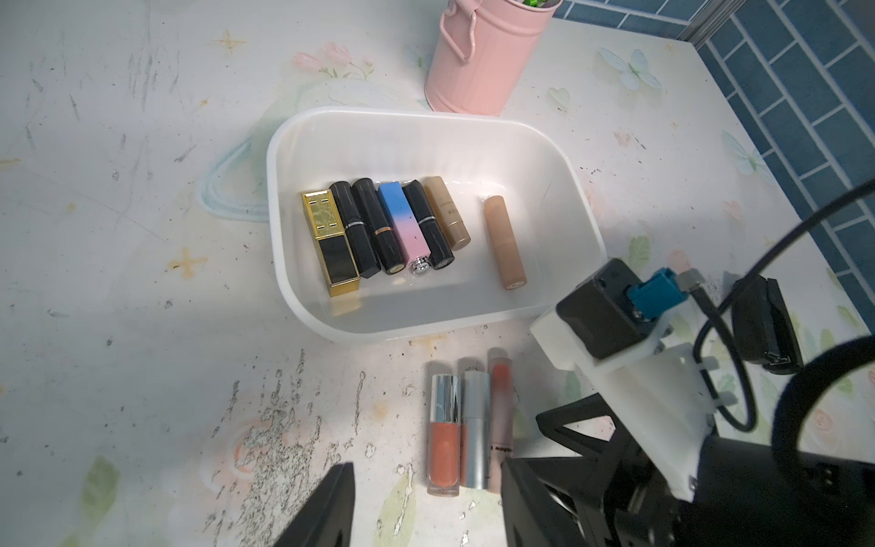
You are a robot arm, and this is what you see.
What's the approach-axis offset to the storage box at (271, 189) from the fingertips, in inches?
Roughly 5.4 inches ahead of the tips.
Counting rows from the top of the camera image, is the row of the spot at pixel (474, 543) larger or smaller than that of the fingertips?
The row number is larger for the spot at pixel (474, 543).
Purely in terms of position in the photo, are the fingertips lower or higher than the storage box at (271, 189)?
The fingertips are lower in the photo.
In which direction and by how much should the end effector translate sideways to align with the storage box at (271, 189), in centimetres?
Estimate: 9.9 centimetres left.
